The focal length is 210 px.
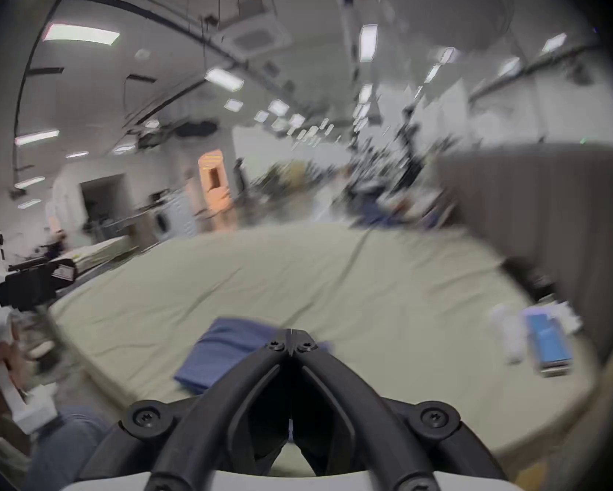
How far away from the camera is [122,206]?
5254 mm

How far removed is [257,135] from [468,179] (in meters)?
7.555

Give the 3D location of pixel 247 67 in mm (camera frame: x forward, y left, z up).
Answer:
(3642, 1310, 4211)

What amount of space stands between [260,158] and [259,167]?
342 mm

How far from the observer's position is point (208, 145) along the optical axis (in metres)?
6.632

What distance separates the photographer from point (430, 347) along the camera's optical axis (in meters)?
0.282

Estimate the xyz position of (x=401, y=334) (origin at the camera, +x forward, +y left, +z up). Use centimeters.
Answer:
(32.6, -17.0, -15.5)

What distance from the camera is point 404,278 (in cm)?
49.3

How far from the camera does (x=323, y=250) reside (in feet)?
2.493

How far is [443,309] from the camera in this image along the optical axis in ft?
1.166

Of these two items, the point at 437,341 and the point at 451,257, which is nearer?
the point at 437,341

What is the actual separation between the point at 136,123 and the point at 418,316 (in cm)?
808.8

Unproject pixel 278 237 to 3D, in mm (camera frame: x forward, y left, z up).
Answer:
(1012, 136, 39)

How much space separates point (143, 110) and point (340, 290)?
24.816ft

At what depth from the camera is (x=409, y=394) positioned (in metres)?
0.216

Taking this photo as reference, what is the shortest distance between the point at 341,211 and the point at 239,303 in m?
3.554

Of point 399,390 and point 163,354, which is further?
point 163,354

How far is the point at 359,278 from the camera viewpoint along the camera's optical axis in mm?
535

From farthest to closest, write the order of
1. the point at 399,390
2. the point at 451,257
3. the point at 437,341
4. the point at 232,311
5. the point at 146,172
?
the point at 146,172, the point at 451,257, the point at 232,311, the point at 437,341, the point at 399,390

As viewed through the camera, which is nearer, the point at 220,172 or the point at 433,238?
the point at 433,238

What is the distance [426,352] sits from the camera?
275 millimetres

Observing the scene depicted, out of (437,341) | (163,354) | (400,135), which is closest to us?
(437,341)

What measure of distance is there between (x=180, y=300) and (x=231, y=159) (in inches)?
292.17
